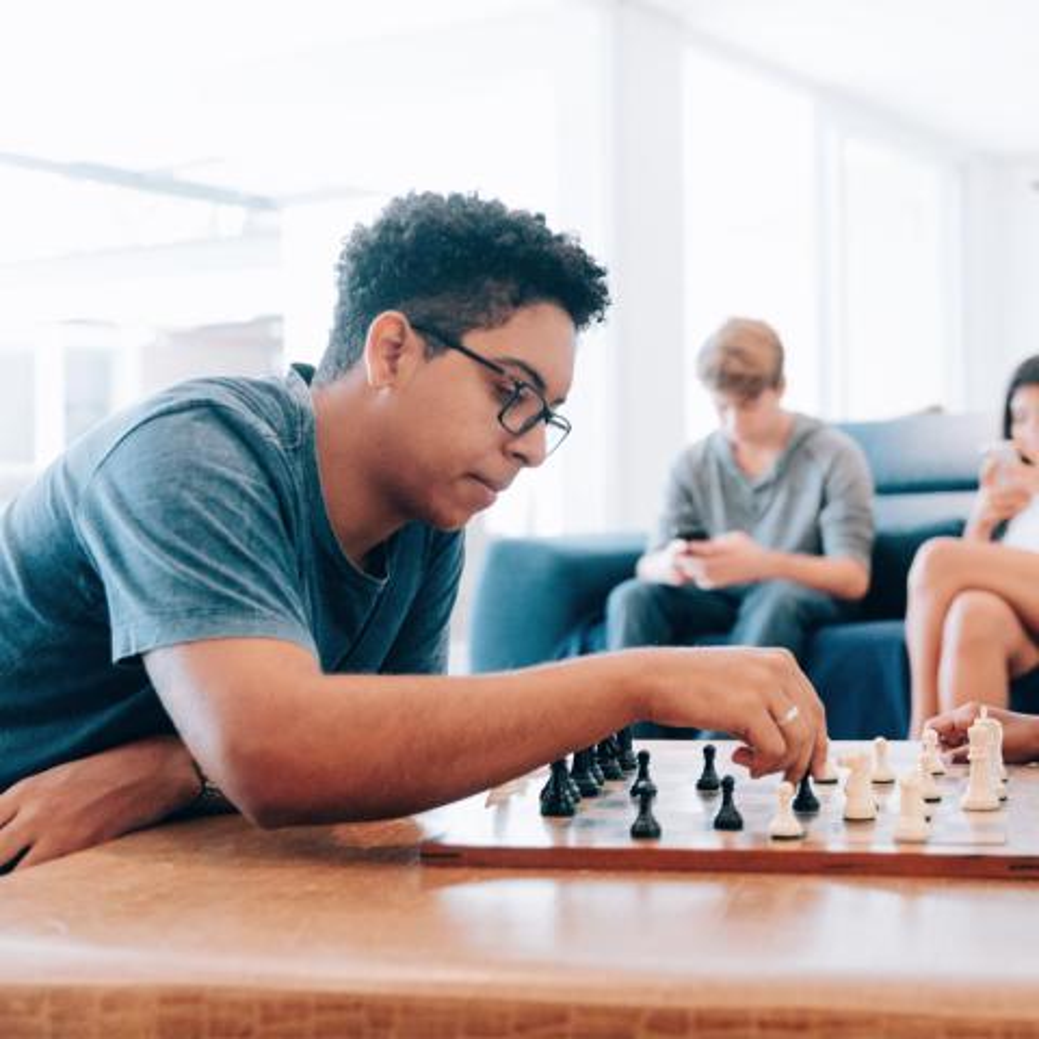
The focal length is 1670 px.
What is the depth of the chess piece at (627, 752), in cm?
142.4
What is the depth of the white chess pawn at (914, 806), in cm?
102.7
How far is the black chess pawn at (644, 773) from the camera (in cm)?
121.1
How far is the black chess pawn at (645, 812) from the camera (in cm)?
104.3
